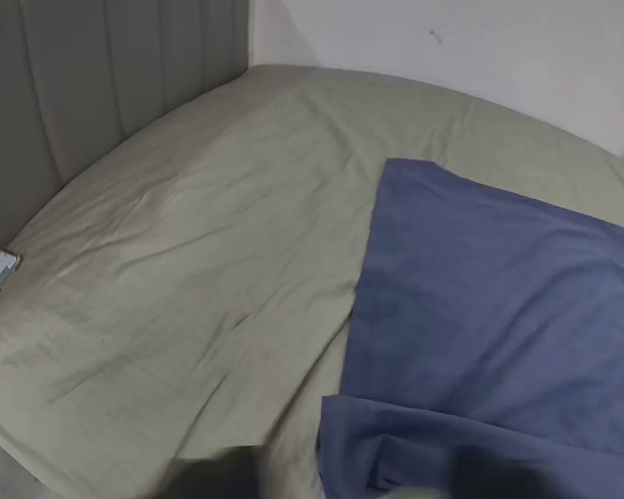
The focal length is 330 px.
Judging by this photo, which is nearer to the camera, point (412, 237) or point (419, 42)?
point (412, 237)

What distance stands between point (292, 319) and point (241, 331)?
4.3 centimetres

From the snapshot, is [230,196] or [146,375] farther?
[230,196]

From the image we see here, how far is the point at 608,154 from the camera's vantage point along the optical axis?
0.807 metres

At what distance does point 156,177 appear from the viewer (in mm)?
442

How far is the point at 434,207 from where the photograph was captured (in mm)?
395

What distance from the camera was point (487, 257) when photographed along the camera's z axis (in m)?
0.334

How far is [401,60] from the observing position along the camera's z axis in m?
0.948

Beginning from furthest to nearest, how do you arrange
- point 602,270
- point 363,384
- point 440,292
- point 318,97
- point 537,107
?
point 537,107, point 318,97, point 602,270, point 440,292, point 363,384

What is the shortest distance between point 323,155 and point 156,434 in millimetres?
410

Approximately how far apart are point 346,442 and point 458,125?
0.689m

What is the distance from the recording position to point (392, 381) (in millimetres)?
223

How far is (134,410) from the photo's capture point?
0.664 feet

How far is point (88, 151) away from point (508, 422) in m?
0.681

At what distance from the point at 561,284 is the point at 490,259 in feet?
0.319

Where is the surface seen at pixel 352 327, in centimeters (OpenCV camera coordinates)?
(3.2, 6.3, 26.0)

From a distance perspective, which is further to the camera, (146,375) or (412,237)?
(412,237)

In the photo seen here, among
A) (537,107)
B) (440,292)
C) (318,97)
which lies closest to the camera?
(440,292)

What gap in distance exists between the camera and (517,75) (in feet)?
2.784

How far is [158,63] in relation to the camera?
0.588 meters

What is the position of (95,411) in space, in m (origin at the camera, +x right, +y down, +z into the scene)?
(-0.171, 0.112, 0.199)

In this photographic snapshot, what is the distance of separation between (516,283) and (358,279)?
17.4 centimetres

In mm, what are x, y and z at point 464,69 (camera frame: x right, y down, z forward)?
(458, -601, 903)
